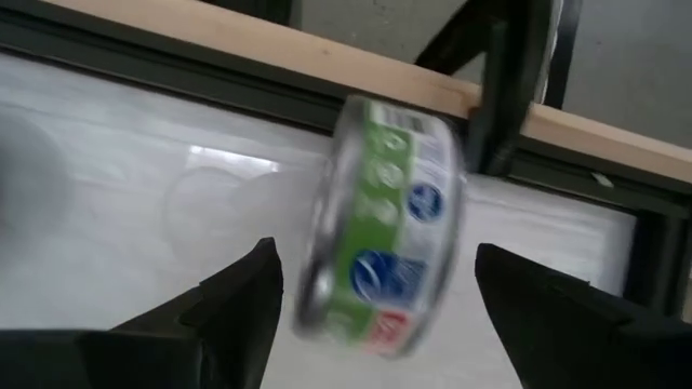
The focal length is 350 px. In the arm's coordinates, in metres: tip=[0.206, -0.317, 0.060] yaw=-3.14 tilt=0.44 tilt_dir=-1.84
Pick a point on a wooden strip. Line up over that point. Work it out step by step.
Wooden strip: at (323, 54)
Spot straight below the gripper: (356, 242)
Error right in the image ≈ -0.018 m
Error up in the image ≈ 0.085 m
Image right, in the arm's axes = (cos(yaw), sin(yaw)) = (cos(-3.14), sin(-3.14)) = (-1.000, -0.002)
Image up, in the arm's axes = (-sin(yaw), cos(yaw)) = (0.002, -1.000)
Move = error right · image right + error up · image up = -0.018 · (-1.000, -0.002) + 0.085 · (0.002, -1.000) = (0.018, -0.085) m
New position = tip + move = (0.206, -0.317) + (0.018, -0.085) = (0.224, -0.402) m
Length of the move = √(0.018² + (-0.085)²) = 0.087 m
Lined up before the move (within 0.02 m)? 0.087 ≥ 0.02, so no
